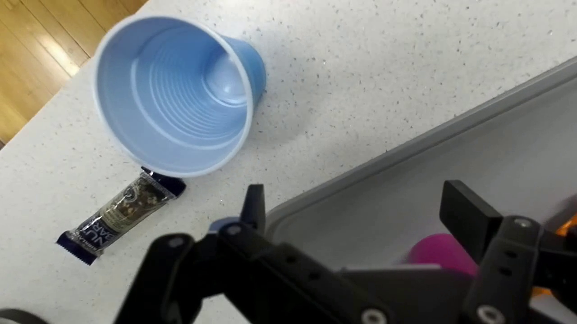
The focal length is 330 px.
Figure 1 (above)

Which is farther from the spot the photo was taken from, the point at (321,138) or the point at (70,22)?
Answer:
the point at (70,22)
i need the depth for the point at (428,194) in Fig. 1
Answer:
30.9 cm
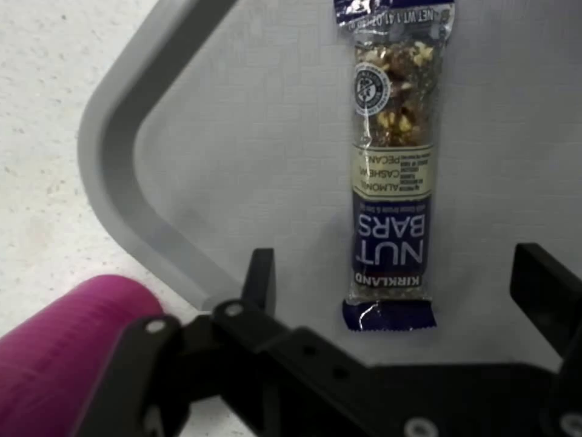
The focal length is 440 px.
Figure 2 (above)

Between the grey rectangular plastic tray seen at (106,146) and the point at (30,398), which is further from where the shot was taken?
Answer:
the grey rectangular plastic tray seen at (106,146)
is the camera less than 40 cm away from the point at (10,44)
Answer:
yes
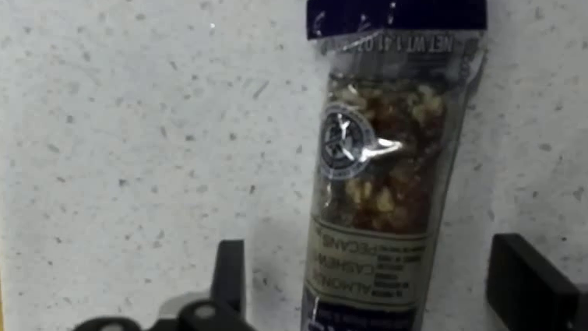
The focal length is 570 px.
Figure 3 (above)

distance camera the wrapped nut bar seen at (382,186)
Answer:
15.2 cm
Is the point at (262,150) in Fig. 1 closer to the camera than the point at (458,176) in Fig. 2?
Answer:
no
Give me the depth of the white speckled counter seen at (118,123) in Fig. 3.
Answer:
17.8 cm
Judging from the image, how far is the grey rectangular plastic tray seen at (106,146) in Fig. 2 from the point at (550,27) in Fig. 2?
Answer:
19.9 cm
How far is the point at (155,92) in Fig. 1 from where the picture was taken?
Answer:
22.8 cm
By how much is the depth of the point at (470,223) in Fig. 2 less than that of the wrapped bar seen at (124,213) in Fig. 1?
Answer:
12.8 cm
